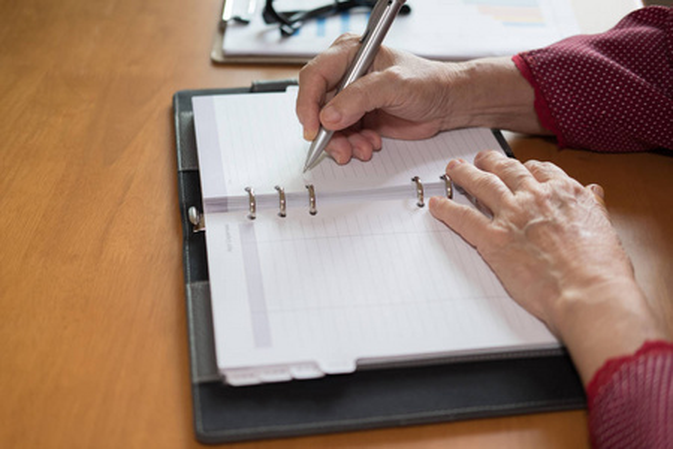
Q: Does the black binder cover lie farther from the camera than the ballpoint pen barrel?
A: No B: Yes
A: A
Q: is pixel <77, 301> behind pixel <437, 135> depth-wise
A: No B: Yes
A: A
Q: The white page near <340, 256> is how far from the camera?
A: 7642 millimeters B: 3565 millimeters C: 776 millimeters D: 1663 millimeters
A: C
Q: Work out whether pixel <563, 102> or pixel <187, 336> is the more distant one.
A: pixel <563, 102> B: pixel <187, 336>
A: A
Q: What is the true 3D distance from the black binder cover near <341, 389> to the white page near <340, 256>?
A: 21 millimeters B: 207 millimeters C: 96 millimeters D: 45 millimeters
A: C
